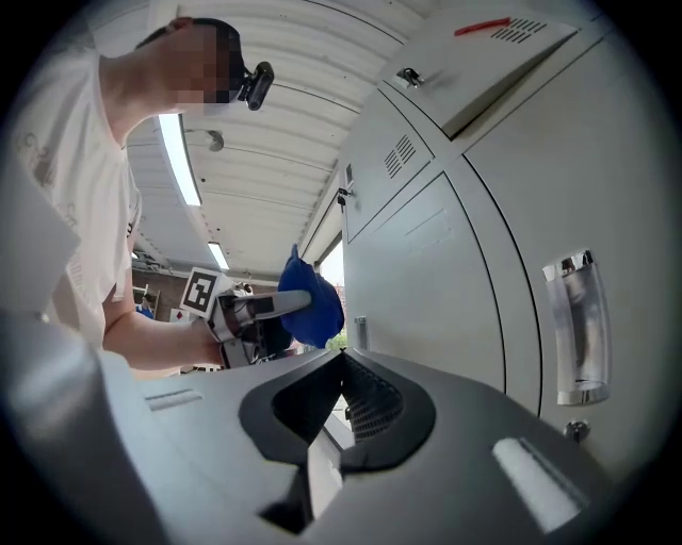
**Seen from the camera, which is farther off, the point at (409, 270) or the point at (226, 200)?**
The point at (226, 200)

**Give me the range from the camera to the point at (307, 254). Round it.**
3.2 m

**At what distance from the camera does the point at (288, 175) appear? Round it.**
1.7 m

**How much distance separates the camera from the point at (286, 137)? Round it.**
1.3 m

